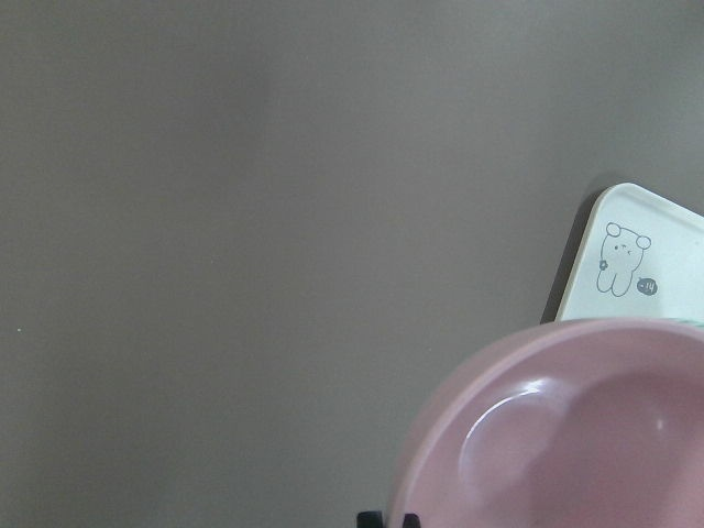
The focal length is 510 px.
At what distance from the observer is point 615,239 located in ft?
1.542

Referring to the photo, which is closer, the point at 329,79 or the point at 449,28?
the point at 329,79

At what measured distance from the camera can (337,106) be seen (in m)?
0.362

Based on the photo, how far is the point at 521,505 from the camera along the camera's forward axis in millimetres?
223

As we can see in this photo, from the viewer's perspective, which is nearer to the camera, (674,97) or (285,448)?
(285,448)

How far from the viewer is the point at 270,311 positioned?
14.42 inches

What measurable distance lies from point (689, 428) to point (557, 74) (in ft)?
1.024

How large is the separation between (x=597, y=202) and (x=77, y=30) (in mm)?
414

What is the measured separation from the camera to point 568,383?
0.216 meters

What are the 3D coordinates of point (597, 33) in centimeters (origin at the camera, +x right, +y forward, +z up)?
(20.7, 43.1, 19.8)

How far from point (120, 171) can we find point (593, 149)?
0.381 m

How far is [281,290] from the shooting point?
1.204 ft

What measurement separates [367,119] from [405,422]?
243 millimetres

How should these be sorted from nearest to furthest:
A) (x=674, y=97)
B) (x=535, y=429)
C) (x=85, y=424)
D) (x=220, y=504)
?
(x=535, y=429)
(x=85, y=424)
(x=220, y=504)
(x=674, y=97)

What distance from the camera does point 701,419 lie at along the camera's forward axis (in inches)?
8.16

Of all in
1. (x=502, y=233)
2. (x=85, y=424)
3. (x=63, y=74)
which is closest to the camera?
(x=63, y=74)

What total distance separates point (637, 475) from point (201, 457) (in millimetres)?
276

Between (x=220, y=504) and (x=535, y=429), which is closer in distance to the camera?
(x=535, y=429)

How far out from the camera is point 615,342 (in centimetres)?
19.9

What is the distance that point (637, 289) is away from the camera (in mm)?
490

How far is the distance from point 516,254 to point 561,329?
0.249 metres

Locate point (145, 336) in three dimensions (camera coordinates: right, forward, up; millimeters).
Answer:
(-137, 339, -46)

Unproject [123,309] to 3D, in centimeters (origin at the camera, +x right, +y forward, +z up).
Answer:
(-14.8, 33.2, -2.8)
